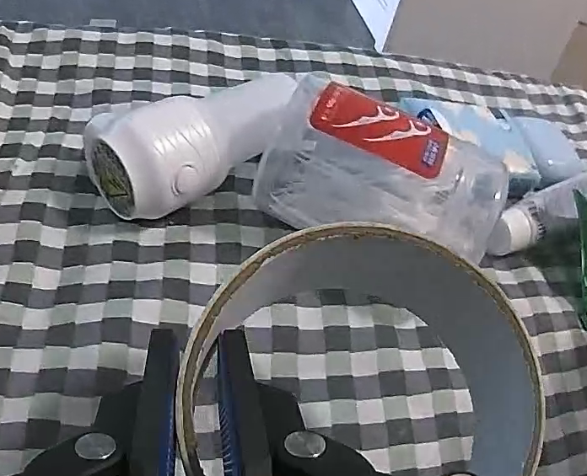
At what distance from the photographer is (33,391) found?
146 mm

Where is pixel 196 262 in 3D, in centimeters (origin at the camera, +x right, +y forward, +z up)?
(-3.7, 19.7, -0.9)

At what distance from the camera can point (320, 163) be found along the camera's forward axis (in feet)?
0.59

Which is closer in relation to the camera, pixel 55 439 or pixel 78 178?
pixel 55 439

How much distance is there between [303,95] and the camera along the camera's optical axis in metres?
0.18

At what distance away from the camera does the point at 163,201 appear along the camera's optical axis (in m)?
0.19

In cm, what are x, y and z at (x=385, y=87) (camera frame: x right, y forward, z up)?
(5.7, 29.6, 8.8)

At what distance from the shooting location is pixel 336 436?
0.17 meters

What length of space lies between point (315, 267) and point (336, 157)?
55 mm

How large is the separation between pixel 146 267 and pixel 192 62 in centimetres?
13.4

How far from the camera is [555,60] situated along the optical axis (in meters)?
1.43

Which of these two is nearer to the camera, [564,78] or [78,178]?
[78,178]

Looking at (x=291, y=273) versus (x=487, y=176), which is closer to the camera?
(x=291, y=273)

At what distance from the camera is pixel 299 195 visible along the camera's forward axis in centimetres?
18.8

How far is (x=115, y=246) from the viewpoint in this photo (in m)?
0.19

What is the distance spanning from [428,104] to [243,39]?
115mm

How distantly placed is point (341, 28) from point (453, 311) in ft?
4.64

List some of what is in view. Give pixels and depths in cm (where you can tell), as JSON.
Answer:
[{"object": "white bottle", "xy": [180, 157], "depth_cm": 18.5}, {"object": "clear plastic bottle", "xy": [383, 169]}, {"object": "tape roll", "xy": [509, 312]}]
